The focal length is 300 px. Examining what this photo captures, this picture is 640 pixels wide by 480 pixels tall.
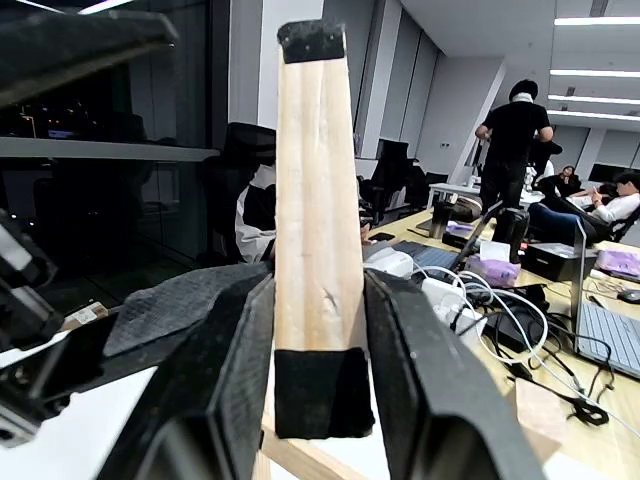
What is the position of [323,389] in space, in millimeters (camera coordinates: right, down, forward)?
(1, 38, 88)

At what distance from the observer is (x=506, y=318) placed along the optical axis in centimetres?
65.4

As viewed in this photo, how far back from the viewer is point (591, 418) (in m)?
0.449

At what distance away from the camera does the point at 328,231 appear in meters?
0.102

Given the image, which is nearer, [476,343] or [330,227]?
[330,227]

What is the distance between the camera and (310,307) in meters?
0.094

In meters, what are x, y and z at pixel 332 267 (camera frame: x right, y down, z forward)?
(0.004, 0.003, 0.099)

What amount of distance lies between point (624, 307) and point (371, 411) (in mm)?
1199

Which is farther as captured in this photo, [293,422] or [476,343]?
[476,343]

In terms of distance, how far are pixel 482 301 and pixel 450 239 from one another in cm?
65.3

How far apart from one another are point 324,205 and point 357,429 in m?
0.070

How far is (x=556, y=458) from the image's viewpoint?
375mm

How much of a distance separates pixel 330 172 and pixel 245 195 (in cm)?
113.9

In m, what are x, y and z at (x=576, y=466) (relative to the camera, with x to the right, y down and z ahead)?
(0.317, 0.256, 0.367)

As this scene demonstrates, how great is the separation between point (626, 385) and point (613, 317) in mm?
313

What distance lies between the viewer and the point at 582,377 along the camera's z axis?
54.7 cm

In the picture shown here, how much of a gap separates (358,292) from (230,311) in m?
0.041

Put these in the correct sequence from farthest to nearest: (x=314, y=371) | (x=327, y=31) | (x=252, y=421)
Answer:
(x=327, y=31) > (x=314, y=371) > (x=252, y=421)

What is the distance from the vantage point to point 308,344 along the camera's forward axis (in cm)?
9.0

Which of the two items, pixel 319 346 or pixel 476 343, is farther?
pixel 476 343

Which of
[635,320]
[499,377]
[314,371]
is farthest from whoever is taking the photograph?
[635,320]

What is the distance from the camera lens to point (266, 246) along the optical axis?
1.031 metres

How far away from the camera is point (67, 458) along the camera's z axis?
12.05 inches
